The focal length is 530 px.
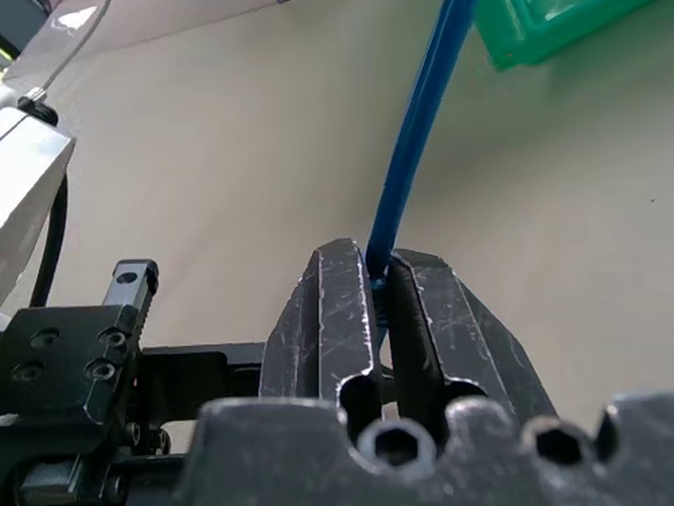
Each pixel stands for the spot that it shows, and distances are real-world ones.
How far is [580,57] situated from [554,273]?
8.5cm

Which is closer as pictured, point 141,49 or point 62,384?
point 62,384

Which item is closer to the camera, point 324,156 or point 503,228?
point 503,228

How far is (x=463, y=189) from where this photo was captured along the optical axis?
0.180 meters

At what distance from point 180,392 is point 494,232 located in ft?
0.339

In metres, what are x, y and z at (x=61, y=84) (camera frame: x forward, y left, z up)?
(0.465, 0.245, 0.150)

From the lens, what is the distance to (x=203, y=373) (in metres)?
0.142

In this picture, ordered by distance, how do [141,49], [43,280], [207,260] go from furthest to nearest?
[141,49] → [207,260] → [43,280]

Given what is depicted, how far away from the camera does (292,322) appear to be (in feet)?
0.248

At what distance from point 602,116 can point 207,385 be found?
0.471 ft

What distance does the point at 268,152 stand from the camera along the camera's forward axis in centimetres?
24.6

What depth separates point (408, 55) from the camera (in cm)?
23.0

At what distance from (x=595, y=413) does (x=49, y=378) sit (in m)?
0.121

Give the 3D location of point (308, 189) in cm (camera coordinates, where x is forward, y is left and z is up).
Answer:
(21.9, 1.2, 2.6)

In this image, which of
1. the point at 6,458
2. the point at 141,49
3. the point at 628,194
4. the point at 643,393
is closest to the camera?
the point at 6,458

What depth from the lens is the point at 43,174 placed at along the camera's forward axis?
94mm

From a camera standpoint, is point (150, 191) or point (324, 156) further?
point (150, 191)

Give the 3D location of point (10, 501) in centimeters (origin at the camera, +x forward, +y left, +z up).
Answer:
(10.1, 6.3, -4.8)

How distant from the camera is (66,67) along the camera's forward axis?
0.479 m

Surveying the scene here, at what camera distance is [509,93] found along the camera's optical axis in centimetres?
19.1

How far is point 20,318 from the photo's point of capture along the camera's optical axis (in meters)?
0.119

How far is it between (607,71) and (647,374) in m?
0.103

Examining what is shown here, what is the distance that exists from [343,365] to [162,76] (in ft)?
1.108
